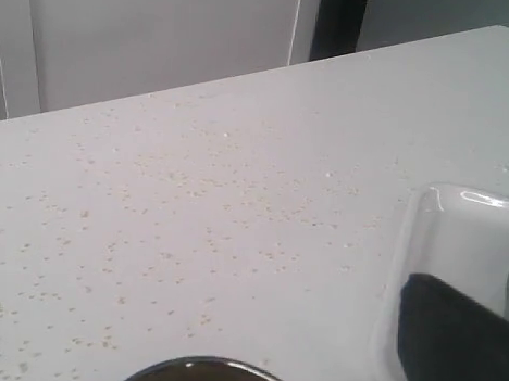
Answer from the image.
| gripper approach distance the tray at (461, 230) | 0.195 m |
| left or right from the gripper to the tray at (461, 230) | right |
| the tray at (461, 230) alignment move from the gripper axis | right by 0.166 m / down by 0.078 m |
